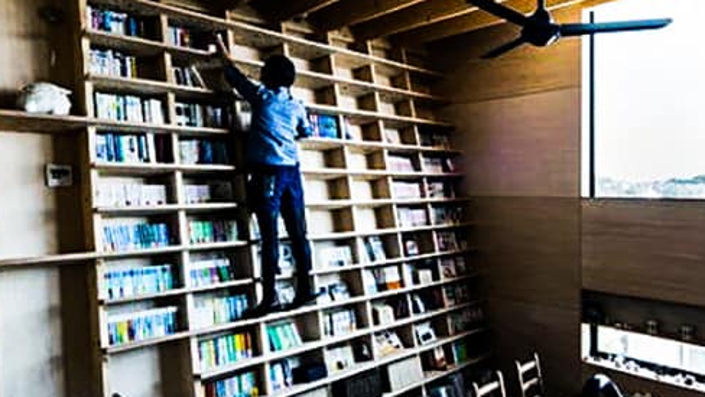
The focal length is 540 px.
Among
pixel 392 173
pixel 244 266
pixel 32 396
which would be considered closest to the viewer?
pixel 32 396

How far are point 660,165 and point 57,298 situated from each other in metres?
4.04

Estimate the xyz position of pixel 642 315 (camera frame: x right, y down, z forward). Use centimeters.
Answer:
(219, 88, 401)

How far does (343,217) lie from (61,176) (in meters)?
1.95

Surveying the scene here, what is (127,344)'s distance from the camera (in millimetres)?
2976

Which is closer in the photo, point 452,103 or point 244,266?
point 244,266

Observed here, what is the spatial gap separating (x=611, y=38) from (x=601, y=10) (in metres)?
0.29

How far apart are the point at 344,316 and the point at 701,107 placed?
2983 millimetres

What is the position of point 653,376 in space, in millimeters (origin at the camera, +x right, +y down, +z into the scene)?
(2225, 1306, 3931)

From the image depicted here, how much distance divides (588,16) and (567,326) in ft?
8.49

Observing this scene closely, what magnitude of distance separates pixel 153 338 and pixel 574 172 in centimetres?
328

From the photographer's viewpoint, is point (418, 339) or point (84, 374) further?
point (418, 339)

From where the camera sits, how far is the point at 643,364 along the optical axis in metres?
4.06

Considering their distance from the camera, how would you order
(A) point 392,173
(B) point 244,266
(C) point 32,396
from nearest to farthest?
1. (C) point 32,396
2. (B) point 244,266
3. (A) point 392,173

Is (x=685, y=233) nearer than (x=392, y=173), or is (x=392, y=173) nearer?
(x=685, y=233)

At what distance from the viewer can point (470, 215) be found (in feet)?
16.7

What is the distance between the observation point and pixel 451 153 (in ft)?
16.8

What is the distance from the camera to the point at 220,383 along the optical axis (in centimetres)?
337

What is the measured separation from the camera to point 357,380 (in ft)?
12.9

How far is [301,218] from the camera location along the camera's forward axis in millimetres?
3566

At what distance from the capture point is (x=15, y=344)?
2875mm

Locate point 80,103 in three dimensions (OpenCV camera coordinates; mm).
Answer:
(-1457, -518, 2976)

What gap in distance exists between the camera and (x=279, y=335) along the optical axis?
367cm
